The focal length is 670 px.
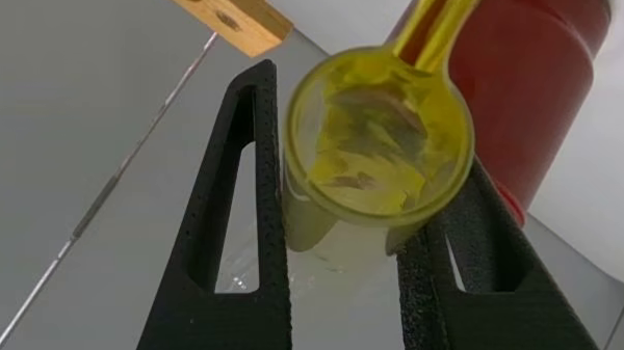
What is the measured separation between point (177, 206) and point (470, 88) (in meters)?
0.26

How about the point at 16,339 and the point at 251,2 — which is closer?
the point at 251,2

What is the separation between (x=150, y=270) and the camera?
1.447ft

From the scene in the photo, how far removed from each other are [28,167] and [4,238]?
0.149 ft

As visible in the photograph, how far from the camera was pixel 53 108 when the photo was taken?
40.8 centimetres

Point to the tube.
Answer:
(379,141)

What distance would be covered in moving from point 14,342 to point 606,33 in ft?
1.22

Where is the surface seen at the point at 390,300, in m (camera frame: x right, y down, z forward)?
(0.057, 0.091, 0.509)

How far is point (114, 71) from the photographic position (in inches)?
16.52

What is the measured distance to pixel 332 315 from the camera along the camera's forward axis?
492 millimetres

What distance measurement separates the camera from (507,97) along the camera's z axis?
0.24 metres

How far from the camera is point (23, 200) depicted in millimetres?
408

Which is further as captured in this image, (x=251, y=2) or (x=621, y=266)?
(x=621, y=266)

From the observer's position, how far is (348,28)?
0.41 metres

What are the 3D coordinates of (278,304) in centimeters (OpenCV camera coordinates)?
(-0.4, 1.5, 8.2)

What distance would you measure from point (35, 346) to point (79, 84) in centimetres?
16.6

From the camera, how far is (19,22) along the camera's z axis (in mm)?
396

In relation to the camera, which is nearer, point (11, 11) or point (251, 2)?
point (251, 2)
